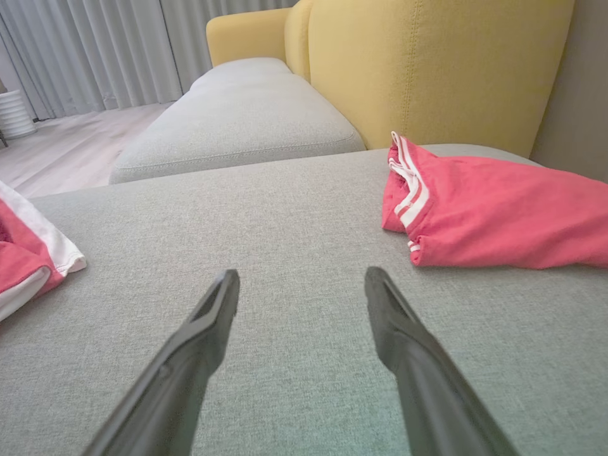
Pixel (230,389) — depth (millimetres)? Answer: 162
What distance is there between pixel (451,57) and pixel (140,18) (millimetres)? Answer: 3662
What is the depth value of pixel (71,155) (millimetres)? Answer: 2028
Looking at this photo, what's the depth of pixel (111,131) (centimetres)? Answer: 252.8
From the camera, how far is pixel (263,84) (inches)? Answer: 46.8
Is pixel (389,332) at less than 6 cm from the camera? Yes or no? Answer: no
